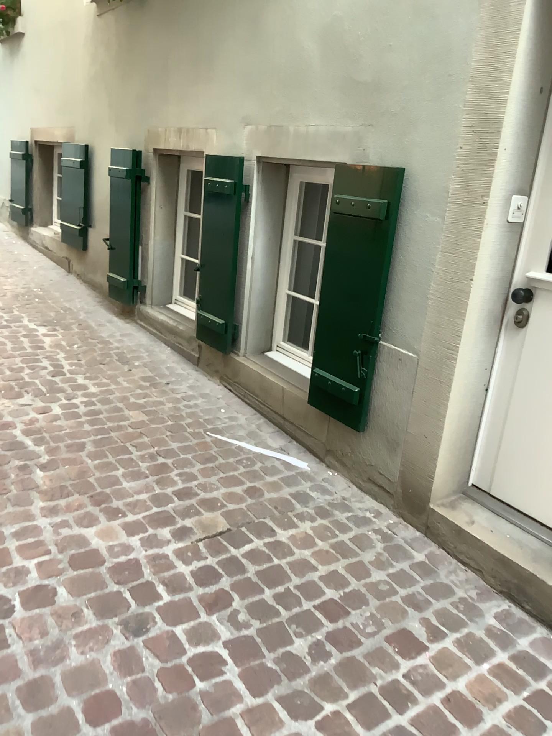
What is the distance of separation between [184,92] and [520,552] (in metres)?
3.02

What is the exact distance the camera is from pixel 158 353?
3.84 metres

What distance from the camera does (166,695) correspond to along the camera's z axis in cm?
150

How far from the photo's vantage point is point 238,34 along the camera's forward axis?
3.11m

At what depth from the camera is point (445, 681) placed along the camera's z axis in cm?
166

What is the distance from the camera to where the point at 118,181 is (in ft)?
14.1

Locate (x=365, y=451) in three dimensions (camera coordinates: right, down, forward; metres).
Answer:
(0.37, 0.38, 2.52)

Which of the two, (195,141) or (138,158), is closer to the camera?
(195,141)

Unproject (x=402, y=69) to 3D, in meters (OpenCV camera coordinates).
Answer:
(0.45, -1.04, 2.19)

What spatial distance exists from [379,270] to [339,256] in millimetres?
225

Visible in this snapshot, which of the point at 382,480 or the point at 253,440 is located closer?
the point at 382,480

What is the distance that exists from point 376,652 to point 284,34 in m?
2.54

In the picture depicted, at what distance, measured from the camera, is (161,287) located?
4262 mm

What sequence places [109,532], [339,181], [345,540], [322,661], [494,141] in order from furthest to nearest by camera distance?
[339,181]
[345,540]
[109,532]
[494,141]
[322,661]

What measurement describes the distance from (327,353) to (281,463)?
1.73 feet

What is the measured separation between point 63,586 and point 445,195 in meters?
1.72

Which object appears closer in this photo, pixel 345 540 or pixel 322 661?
pixel 322 661

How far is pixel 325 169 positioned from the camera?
292 cm

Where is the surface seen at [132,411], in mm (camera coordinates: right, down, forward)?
(-699, 251, 3010)

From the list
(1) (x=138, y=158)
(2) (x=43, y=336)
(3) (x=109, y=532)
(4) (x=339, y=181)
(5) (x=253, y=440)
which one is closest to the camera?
(3) (x=109, y=532)

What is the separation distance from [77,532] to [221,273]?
1766 mm

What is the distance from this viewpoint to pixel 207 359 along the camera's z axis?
3.64 metres

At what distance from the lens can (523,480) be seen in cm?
217
